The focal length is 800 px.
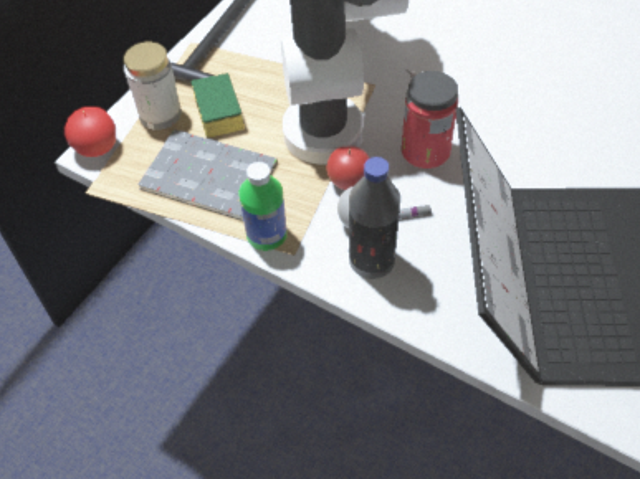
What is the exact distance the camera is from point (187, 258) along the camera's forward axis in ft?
6.950

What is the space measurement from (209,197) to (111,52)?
2.264ft

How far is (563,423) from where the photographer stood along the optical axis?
100.6 centimetres

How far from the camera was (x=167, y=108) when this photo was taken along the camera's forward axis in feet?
4.176

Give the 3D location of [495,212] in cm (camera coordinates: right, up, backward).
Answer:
(23.0, 3.6, -106.7)

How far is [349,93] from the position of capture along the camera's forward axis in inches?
45.77

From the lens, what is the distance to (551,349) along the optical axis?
104.8 centimetres

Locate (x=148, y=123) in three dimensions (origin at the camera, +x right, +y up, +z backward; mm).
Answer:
(-280, 189, -1292)

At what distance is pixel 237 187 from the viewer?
1.218m

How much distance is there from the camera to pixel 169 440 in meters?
1.824

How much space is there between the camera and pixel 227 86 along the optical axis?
51.41 inches

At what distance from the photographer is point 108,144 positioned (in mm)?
1246

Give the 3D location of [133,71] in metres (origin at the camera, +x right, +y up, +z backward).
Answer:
(-0.285, 0.255, -1.208)
